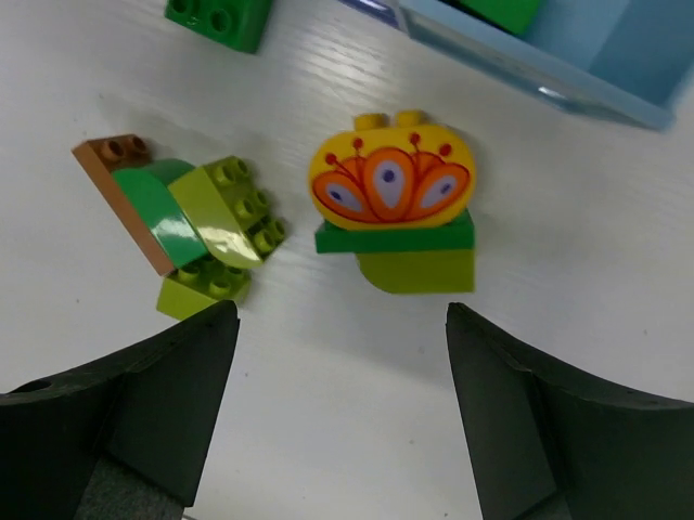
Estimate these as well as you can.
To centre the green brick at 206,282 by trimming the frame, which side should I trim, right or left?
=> right
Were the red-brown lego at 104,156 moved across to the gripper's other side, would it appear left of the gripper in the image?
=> no
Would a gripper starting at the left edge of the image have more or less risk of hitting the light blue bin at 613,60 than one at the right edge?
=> less
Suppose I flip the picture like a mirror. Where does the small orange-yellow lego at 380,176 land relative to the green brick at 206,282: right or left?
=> left
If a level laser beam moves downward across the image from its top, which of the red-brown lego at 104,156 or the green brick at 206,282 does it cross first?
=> the red-brown lego
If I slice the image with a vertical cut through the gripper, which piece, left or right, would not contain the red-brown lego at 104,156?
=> right
